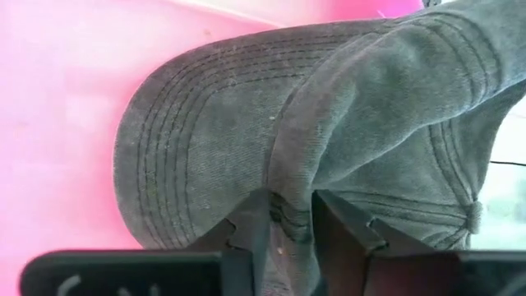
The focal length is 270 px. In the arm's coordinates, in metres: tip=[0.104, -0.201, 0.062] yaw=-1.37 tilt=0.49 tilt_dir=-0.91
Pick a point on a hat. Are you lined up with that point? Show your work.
Hat: at (246, 131)
Spot straight below the gripper: (288, 194)
Error right in the image ≈ -0.011 m
Error up in the image ≈ 0.025 m
Image right, in the arm's axes = (cos(yaw), sin(yaw)) = (cos(-1.37), sin(-1.37)) = (0.199, -0.980)
Image up, in the arm's axes = (-sin(yaw), cos(yaw)) = (0.980, 0.199)
Move = error right · image right + error up · image up = -0.011 · (0.199, -0.980) + 0.025 · (0.980, 0.199) = (0.022, 0.016) m
New position = tip + move = (0.104, -0.201) + (0.022, 0.016) = (0.126, -0.185) m
Distance to move = √(0.022² + 0.016²) = 0.027 m
Lined up (within 0.02 m)? 0.027 ≥ 0.02, so no
